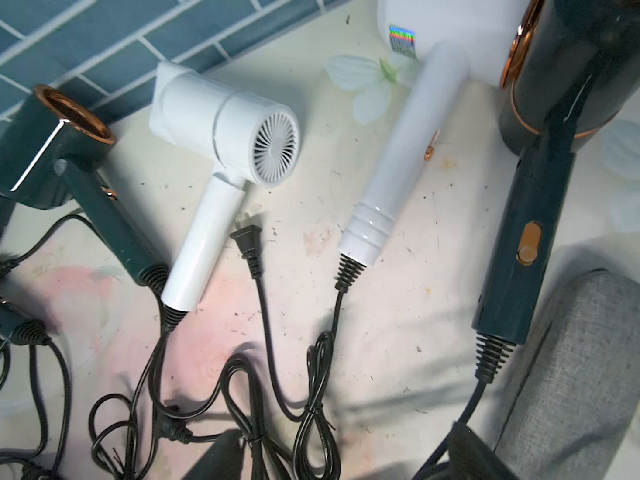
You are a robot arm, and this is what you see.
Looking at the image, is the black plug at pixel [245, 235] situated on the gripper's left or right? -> To bring the tool in line with the black plug at pixel [245, 235], nudge it left.
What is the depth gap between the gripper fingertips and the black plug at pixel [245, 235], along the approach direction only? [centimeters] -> Moving straight along its axis, the tool tip reaches the level of the black plug at pixel [245, 235] after 20.2 cm.
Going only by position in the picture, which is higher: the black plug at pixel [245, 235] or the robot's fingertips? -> In the picture, the black plug at pixel [245, 235] appears higher than the robot's fingertips.
